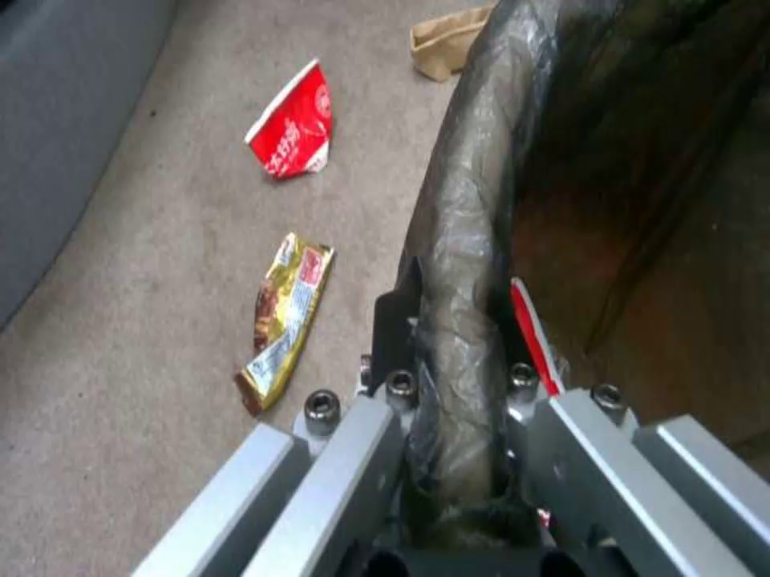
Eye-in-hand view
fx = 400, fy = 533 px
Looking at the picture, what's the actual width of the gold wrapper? 6.4 centimetres.
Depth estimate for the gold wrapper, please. 48.0 centimetres.
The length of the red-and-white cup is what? 15.1 centimetres.
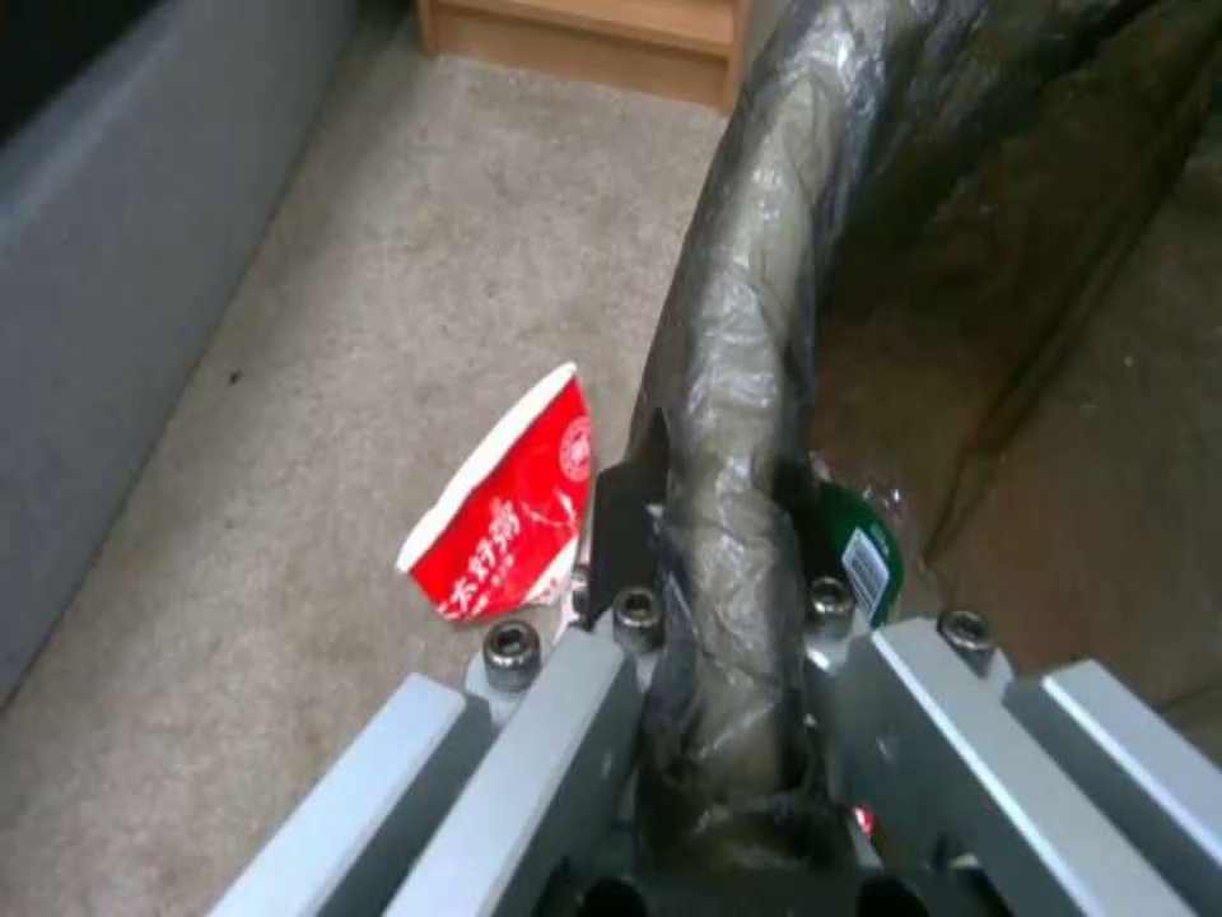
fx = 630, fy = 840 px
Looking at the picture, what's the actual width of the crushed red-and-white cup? 9.9 centimetres.
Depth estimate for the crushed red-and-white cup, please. 45.3 centimetres.
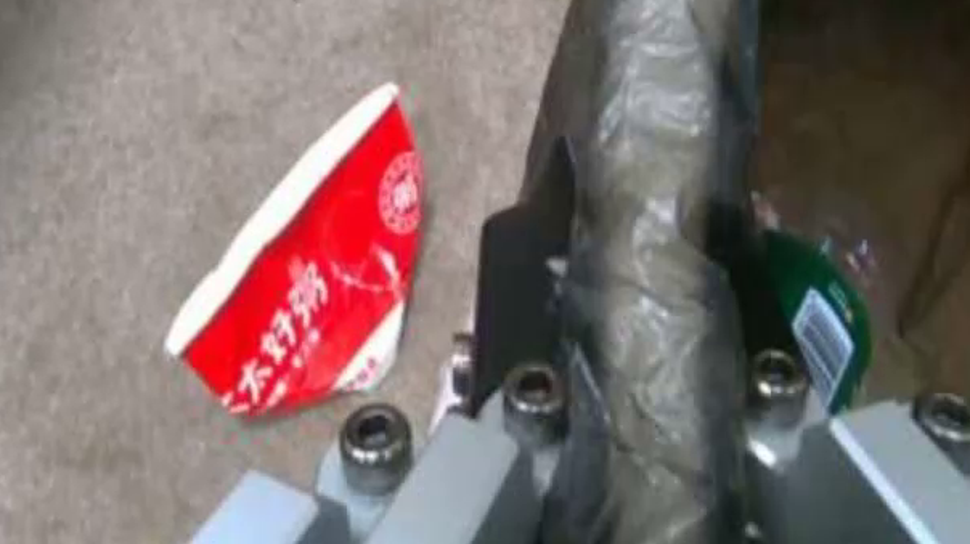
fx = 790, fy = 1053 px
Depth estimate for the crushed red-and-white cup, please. 44.6 centimetres.
